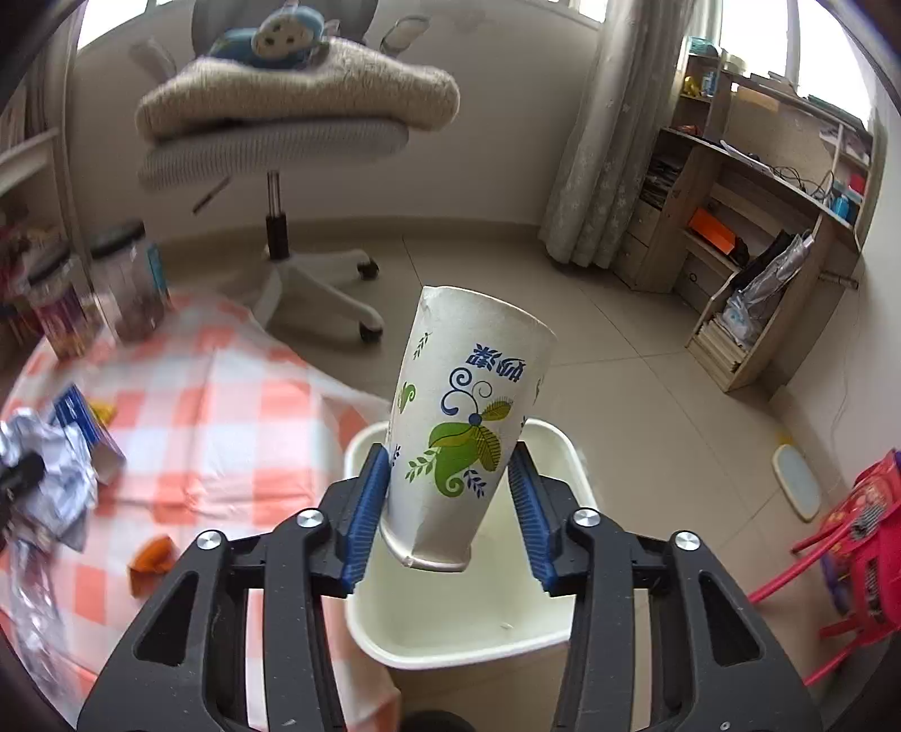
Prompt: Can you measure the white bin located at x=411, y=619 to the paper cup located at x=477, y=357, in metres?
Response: 0.365

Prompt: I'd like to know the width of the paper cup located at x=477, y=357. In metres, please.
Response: 0.038

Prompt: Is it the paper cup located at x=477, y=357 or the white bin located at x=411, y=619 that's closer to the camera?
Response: paper cup

